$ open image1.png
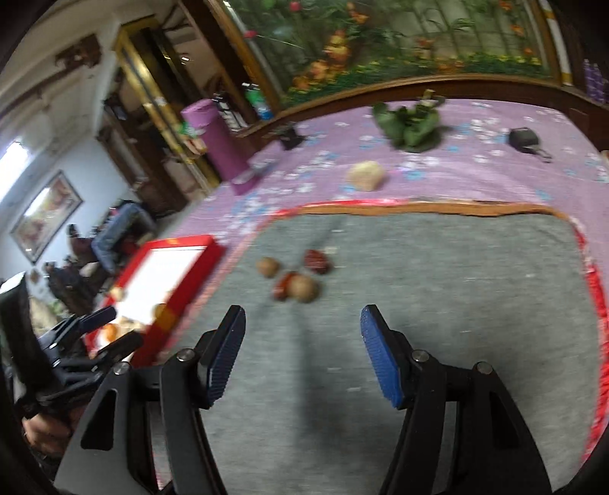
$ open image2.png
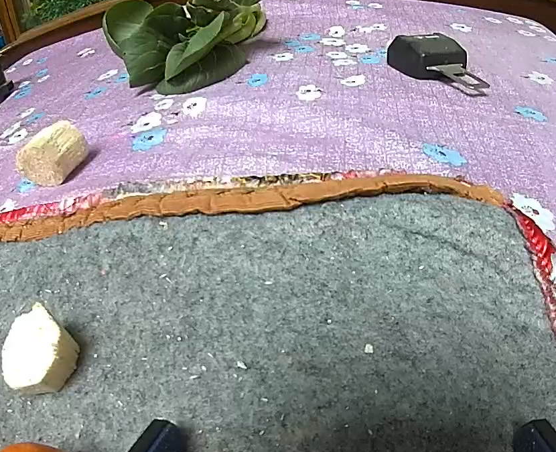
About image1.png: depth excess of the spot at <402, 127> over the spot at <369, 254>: 10.7 cm.
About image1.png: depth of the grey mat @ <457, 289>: 14.5 cm.
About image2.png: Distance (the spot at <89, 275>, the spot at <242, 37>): 31.1 cm.
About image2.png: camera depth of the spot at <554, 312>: 11.7 cm.
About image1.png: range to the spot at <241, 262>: 28.4 cm.
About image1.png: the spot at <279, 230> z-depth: 29.1 cm.
